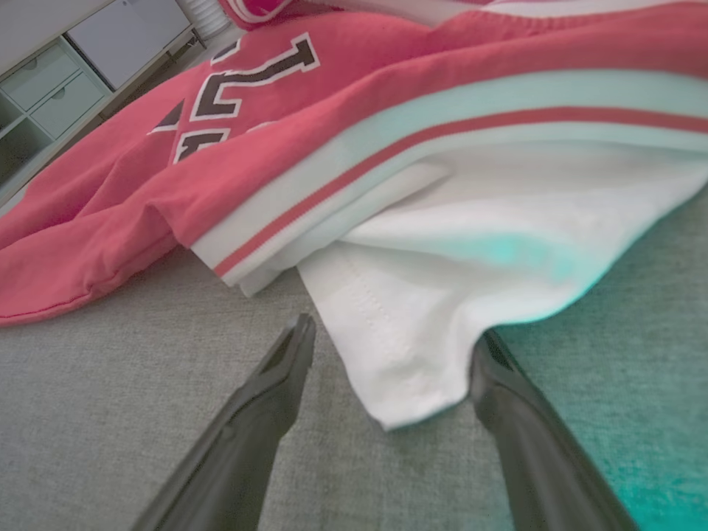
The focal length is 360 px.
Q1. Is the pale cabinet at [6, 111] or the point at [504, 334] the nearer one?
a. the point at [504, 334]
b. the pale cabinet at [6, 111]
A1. a.

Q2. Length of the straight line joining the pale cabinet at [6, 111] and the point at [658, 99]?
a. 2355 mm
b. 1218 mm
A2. a.

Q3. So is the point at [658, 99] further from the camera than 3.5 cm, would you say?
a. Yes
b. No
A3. a.

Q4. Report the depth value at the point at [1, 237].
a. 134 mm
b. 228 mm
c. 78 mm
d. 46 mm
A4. b.

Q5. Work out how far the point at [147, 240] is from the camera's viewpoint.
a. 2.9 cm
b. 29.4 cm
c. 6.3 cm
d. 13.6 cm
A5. d.

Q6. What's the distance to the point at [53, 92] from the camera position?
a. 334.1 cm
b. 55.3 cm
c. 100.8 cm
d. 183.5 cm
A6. d.

